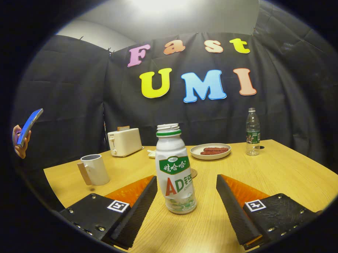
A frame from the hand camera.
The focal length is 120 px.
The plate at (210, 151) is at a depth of 53.2 cm.
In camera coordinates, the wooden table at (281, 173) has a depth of 21.2 cm.
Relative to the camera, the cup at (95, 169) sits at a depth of 32.2 cm.
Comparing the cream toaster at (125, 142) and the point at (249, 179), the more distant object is the cream toaster at (125, 142).
